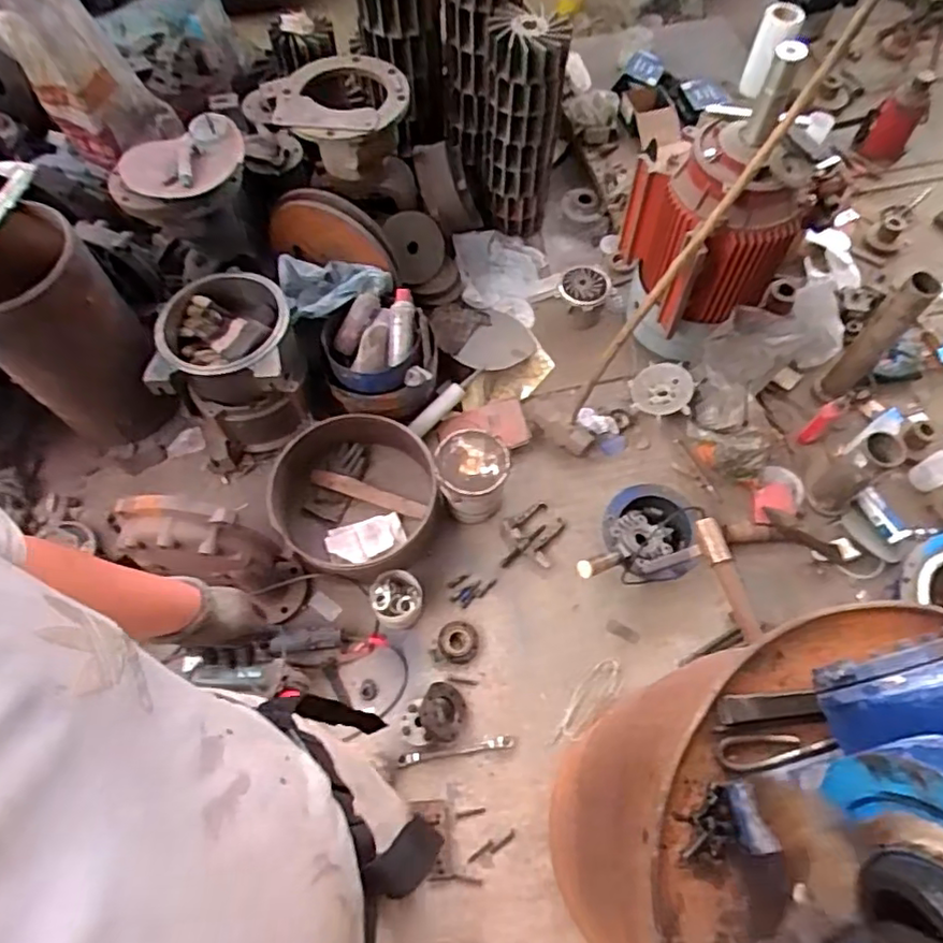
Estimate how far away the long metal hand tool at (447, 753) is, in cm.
146.9
